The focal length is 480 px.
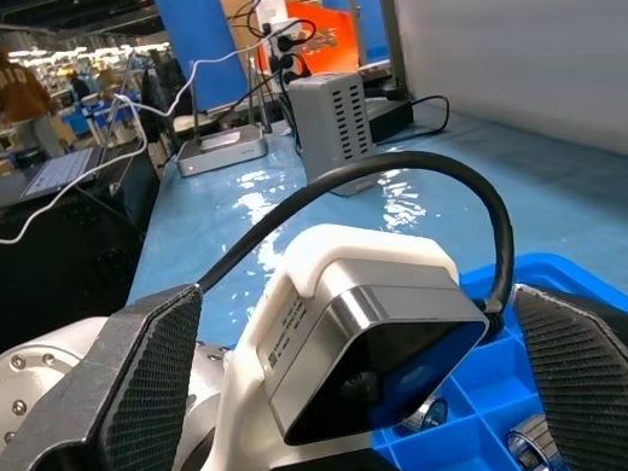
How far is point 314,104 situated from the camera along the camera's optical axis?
0.674m

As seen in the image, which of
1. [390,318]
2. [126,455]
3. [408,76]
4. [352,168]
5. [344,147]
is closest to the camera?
[126,455]

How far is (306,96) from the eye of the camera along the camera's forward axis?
2.247 ft

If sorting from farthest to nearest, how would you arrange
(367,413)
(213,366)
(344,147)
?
(344,147)
(213,366)
(367,413)

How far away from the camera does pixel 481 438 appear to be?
0.865 feet

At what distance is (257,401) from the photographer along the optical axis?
0.110m

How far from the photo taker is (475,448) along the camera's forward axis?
10.48 inches

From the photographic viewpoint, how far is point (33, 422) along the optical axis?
0.196 ft

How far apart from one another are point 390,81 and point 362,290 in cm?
118.7

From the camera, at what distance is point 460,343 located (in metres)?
0.108

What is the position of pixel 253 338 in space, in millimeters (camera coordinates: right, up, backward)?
(-15, -25, -115)

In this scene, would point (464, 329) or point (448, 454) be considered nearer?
point (464, 329)

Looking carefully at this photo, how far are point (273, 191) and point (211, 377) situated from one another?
642 millimetres

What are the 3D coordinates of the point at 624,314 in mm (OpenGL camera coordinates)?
(51, -13, -79)

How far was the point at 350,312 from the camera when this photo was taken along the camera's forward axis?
0.298 ft

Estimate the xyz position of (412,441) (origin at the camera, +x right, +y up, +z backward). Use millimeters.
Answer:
(53, -111, -257)

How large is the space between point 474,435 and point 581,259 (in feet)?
0.816

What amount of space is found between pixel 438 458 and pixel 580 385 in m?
0.210

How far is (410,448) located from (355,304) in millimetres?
200

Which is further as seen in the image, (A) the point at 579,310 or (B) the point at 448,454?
(B) the point at 448,454

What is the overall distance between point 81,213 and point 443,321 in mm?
812

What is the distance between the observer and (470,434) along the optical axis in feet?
0.866
